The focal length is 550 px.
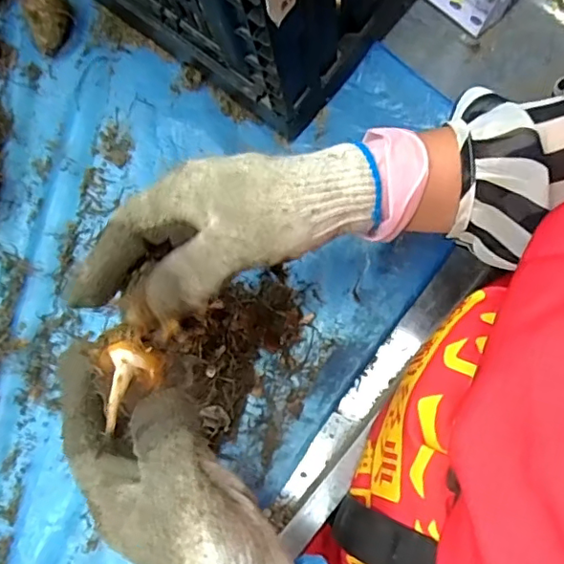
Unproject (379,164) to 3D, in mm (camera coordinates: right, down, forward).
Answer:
(53, -63, 299)

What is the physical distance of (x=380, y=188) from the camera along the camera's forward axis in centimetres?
30.1

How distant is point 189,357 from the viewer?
41.9cm

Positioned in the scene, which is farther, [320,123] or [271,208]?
[320,123]

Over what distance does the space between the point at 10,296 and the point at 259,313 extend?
0.21 metres

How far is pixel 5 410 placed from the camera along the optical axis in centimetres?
43.5

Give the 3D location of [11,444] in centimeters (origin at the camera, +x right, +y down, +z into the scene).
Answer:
(-21.5, 12.9, 43.3)

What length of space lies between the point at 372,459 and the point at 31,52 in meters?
0.46

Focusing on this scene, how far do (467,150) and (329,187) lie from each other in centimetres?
8.3

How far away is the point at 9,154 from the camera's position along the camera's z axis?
489 millimetres

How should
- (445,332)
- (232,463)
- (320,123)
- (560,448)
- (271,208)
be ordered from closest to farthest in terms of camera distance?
(560,448) < (271,208) < (445,332) < (232,463) < (320,123)

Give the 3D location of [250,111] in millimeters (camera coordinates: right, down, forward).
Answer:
(-28, -153, 495)

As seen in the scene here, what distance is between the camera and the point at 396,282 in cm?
46.1

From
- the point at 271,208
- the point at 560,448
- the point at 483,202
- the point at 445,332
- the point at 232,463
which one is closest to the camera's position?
the point at 560,448

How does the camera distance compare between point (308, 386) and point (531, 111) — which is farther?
point (308, 386)

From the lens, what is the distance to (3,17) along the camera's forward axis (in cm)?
52.2

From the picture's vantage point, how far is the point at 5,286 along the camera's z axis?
1.519 ft

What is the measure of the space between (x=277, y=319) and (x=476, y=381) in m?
0.23

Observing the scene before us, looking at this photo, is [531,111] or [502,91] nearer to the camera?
[531,111]

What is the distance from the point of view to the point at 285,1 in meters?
0.32

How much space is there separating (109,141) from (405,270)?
28.7 cm

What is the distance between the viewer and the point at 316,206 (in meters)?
0.29

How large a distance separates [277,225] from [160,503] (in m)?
0.15
